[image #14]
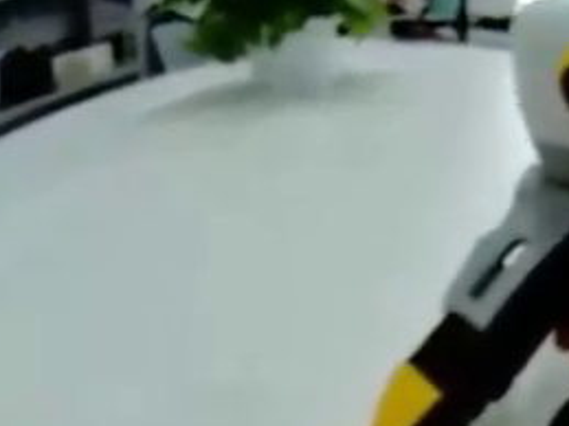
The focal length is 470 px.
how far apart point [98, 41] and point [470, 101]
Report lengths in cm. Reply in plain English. Somewhere around 243.9 centimeters.
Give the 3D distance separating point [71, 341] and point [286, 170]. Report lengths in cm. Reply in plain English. Best guess: 24.9 centimeters.
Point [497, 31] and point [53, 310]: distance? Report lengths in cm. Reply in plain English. approx 366.1 centimeters
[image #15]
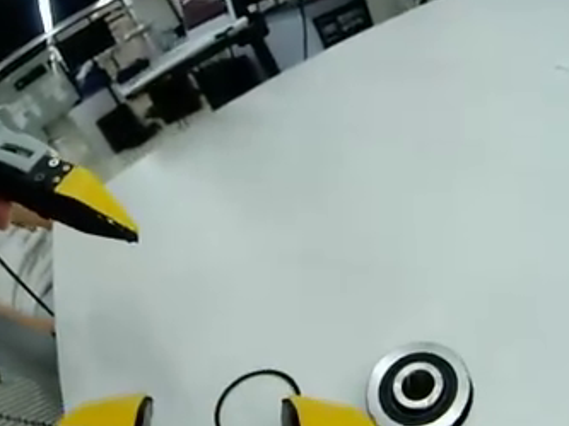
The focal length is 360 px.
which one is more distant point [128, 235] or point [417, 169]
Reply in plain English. The more distant is point [417, 169].
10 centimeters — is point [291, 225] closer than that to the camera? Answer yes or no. no
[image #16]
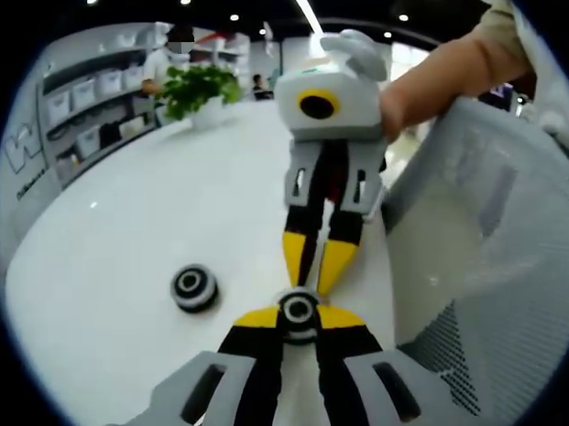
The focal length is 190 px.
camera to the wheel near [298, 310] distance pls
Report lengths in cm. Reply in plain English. Its depth is about 12.4 centimeters.
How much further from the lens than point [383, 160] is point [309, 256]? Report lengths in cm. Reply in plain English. The gap is 2.5 centimeters.
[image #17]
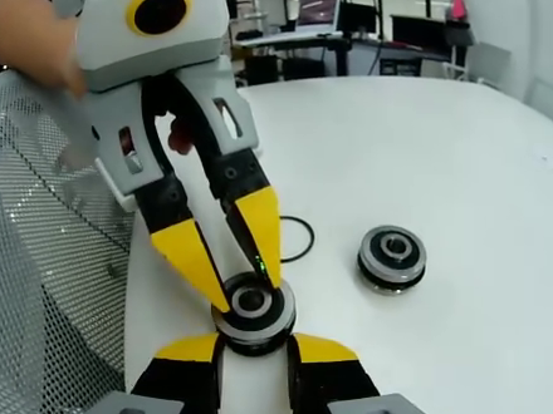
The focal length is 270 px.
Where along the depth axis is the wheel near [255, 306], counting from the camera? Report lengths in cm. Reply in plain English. The camera is 12.1 centimeters from the wheel near [255, 306].
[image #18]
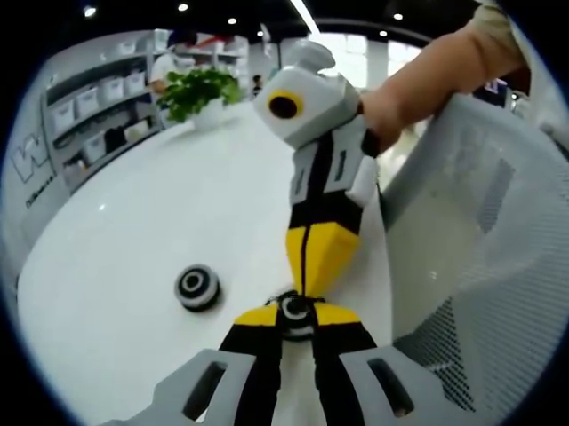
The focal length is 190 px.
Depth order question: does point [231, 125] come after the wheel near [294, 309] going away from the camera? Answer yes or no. yes
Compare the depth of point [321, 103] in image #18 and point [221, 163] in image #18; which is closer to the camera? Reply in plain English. The nearer one is point [321, 103] in image #18.
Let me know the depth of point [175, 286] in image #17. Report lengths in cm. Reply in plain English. Close to 15.1 centimeters.
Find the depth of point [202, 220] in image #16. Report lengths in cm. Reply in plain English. About 23.5 centimeters.
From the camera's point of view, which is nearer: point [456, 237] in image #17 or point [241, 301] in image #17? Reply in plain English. Point [241, 301] in image #17 is nearer.
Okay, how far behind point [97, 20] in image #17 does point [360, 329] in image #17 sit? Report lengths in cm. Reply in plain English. 6.5 centimeters more distance.
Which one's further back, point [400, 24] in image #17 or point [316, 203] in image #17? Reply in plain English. Point [400, 24] in image #17 is further away.
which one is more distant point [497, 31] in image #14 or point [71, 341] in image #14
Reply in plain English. Point [497, 31] in image #14 sits farther back.
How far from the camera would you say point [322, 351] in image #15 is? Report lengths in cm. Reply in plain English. Around 16.8 centimeters.
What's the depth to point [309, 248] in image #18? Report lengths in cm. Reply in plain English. Looks like 11.7 centimeters.
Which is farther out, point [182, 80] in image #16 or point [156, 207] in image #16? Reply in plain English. Point [182, 80] in image #16 is deeper.
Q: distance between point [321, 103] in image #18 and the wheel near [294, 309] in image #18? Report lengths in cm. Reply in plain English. I'd say 14.9 centimeters.
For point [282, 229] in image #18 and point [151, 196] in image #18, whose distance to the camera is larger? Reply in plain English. Point [151, 196] in image #18 is further away.
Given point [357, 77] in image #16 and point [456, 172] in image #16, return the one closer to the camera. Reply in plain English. The closer one is point [357, 77] in image #16.
